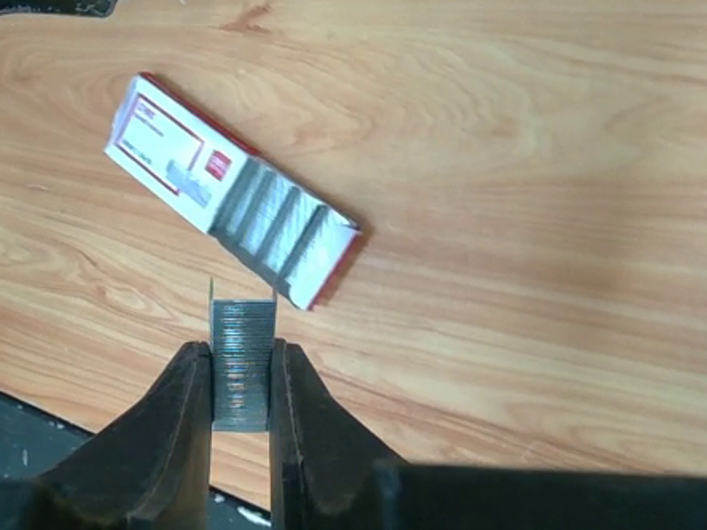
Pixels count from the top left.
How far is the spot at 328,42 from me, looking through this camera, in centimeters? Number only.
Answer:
26.2
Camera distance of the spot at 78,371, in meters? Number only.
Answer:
0.330
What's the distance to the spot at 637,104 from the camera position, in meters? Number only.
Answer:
0.226
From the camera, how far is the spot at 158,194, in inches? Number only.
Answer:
11.2
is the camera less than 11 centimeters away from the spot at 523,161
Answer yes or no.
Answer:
No
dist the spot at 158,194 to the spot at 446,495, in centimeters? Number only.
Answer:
26.9
